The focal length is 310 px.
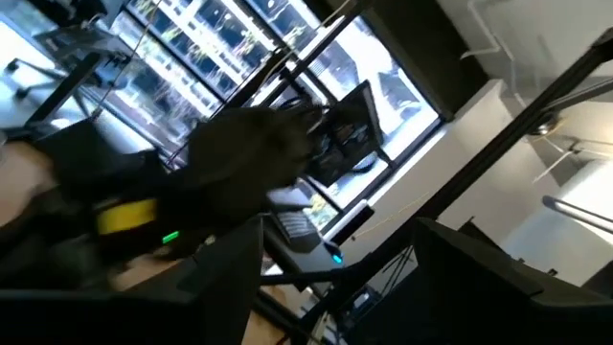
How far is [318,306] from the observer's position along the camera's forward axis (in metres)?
0.78

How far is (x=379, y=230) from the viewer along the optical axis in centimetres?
332.1

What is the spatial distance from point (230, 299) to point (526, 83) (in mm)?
3958

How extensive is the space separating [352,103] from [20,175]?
0.83 m

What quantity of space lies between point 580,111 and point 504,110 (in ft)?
2.33

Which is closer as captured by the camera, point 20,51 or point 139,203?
point 139,203

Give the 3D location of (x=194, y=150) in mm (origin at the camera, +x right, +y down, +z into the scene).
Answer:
(-68, -15, 185)

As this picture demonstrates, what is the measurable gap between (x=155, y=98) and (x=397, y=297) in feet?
10.32

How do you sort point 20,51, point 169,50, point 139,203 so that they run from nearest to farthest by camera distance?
point 139,203 < point 20,51 < point 169,50

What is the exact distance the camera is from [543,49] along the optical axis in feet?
8.95

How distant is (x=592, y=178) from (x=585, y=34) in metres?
1.18

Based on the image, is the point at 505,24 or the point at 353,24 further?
the point at 353,24

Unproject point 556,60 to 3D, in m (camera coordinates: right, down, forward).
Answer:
(2.180, -1.011, 2.698)

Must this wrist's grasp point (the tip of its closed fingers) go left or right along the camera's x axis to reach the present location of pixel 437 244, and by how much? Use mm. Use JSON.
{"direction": "right", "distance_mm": 27}

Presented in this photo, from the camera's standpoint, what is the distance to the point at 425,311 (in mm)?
2735

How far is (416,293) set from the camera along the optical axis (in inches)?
110.00

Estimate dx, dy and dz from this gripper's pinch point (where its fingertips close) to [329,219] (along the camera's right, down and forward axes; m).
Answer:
(0.219, 0.496, 3.512)

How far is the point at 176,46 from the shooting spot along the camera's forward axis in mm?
3169

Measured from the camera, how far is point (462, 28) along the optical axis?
327.5 cm

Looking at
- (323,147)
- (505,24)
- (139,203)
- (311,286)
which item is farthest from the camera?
(505,24)

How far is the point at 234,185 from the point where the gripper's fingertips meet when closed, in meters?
0.09

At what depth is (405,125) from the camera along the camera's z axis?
3.54 m

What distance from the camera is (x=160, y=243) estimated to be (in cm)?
18.7

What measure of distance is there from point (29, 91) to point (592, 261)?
469.1cm

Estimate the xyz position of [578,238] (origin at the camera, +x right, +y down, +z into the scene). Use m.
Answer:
(2.372, 0.551, 2.706)

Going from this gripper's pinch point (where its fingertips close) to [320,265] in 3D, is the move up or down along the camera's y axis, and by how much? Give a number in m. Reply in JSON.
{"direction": "down", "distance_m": 0.331}

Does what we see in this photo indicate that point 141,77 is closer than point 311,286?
No
